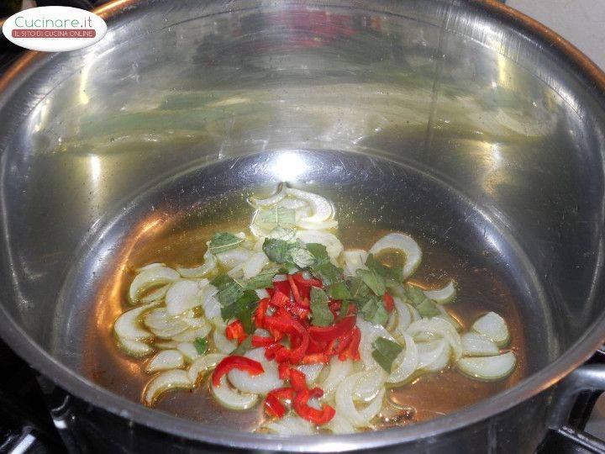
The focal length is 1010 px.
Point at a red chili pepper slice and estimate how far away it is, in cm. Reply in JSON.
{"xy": [236, 365], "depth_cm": 43.5}
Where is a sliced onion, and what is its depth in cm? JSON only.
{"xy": [488, 366], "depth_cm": 45.1}
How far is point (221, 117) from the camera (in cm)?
55.2
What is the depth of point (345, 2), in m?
0.511
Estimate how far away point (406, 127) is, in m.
0.550
